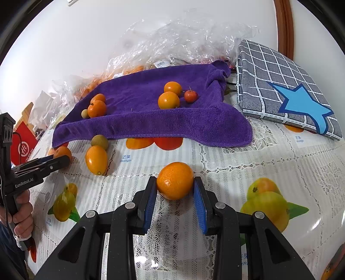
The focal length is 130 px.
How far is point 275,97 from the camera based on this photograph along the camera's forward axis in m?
0.17

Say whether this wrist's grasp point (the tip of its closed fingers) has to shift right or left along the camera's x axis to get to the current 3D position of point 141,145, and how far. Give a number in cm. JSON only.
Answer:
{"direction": "left", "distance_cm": 4.7}

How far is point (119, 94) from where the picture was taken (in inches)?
12.15

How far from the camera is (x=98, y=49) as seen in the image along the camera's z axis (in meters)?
0.37

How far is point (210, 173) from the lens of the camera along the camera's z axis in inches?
5.22

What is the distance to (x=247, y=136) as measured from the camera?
0.467 feet

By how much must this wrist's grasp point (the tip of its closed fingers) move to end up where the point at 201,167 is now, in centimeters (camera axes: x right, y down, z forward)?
(2.7, -1.4, 1.0)

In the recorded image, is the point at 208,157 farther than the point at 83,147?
No

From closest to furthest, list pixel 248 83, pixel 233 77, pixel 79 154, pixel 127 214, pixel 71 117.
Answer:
pixel 127 214 < pixel 79 154 < pixel 248 83 < pixel 71 117 < pixel 233 77

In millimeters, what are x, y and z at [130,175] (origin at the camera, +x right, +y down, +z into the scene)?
(-52, 34, 148)

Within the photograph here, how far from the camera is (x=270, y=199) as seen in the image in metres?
0.10

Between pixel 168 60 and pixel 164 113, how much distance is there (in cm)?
26.8

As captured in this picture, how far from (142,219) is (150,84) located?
31.7cm

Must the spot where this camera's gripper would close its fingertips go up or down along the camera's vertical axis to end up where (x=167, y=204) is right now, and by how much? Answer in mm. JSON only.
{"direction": "down", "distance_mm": 20}

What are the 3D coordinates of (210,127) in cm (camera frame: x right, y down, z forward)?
(3.9, -2.1, 14.2)

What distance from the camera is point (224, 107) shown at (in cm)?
13.7

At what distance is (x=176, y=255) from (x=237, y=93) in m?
0.24

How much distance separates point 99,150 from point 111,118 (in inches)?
1.99

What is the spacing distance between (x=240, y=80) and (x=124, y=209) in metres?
0.28

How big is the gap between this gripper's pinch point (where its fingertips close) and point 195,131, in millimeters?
63

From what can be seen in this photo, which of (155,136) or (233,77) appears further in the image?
(233,77)

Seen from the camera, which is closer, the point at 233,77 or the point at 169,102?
the point at 169,102

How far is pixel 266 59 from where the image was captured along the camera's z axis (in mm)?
228

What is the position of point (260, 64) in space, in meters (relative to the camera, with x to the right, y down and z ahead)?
(0.206, -0.198, 0.227)

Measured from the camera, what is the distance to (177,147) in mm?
165

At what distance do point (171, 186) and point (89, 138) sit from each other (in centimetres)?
19.1

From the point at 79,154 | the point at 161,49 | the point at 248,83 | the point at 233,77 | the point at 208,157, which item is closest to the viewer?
the point at 208,157
